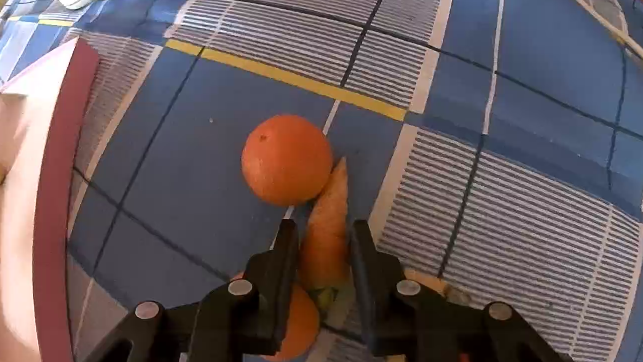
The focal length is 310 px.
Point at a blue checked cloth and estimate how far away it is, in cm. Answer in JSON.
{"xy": [529, 8], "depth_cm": 14.8}
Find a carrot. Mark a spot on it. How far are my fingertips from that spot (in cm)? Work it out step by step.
Where the fingertips would meet: pixel (325, 231), depth ~ 12.9 cm
Carrot: pixel (327, 223), depth ~ 11.8 cm
Ahead = object depth - fingertip depth = 11.8 - 12.9 = -1.1 cm
Right of the fingertips ~ 0.1 cm
Down from the fingertips ~ -0.6 cm
Distance = sqrt(ahead**2 + right**2 + down**2) = sqrt((-1.1)**2 + 0.1**2 + (-0.6)**2) = 1.3 cm
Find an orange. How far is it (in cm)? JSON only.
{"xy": [286, 159], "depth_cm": 11.6}
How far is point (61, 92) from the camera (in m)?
0.150
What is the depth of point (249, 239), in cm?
13.6
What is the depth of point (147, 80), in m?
0.175
